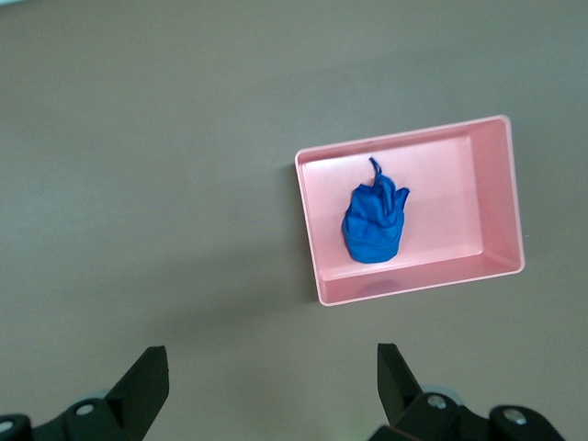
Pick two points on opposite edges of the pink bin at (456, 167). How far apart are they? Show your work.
Real size: about 33.1 cm
Edges: (307, 229), (516, 193)
Size in the image = sqrt((516 - 307)^2 + (229 - 193)^2) = 212 px
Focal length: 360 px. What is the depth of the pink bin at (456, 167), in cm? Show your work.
Distance from the camera = focal length * real size / size in the image = 360 * 33.1 / 212 = 56.2 cm
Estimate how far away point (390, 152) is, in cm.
61.5
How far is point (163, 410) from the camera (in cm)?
66.8
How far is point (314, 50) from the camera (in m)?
0.60
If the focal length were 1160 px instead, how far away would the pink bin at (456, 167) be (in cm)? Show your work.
Distance from the camera = focal length * real size / size in the image = 1160 * 33.1 / 212 = 181.1 cm
